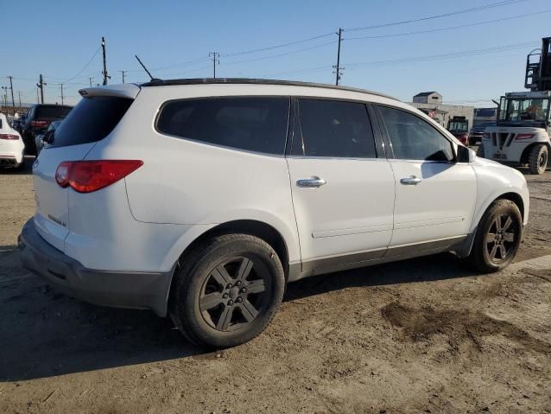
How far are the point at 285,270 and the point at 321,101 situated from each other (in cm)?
136

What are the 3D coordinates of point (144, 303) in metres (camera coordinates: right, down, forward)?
(-0.81, 0.60, 2.80)

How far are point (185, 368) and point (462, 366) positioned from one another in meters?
1.81

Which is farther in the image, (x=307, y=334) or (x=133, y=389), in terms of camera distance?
(x=307, y=334)

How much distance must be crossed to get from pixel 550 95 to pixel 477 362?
15495mm

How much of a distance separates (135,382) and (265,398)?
2.64ft

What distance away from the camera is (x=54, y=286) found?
2.86m

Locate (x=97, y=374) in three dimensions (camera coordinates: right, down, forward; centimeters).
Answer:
(-111, 104, 281)

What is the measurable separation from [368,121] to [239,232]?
1.54 meters

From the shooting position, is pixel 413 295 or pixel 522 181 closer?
pixel 413 295

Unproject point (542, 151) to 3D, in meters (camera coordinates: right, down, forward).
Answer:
(8.83, -1.83, 14.97)

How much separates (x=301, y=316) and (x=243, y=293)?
2.50ft

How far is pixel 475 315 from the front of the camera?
3.75 m

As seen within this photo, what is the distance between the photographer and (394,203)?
3777 millimetres

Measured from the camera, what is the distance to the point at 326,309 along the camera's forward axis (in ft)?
12.5

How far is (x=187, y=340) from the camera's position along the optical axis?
121 inches

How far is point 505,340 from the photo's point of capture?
3327 millimetres

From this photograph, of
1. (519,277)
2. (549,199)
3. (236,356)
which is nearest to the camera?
(236,356)

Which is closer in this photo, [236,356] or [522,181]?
[236,356]

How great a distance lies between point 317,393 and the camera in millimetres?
2657

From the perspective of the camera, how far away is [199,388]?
106 inches

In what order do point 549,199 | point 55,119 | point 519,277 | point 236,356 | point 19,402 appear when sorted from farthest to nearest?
1. point 55,119
2. point 549,199
3. point 519,277
4. point 236,356
5. point 19,402

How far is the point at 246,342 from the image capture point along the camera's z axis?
321 centimetres
